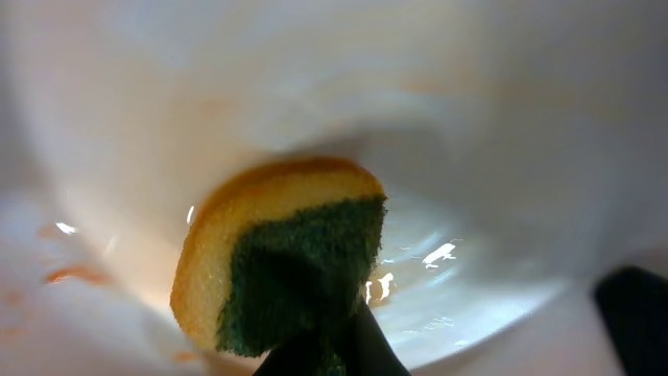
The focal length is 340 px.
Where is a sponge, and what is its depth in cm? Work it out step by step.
Pixel: (281, 251)
Opposite edges: (262, 353), (293, 159)
Apparent span = √((293 − 262)² + (353 − 159)²) = 196 px
True span ≈ 4.8 cm
Distance from the camera = focal length × true span ÷ apparent span = 340 × 4.8 ÷ 196 = 8.3 cm
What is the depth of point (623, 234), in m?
0.10
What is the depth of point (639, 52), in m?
0.07
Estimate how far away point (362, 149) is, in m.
0.08
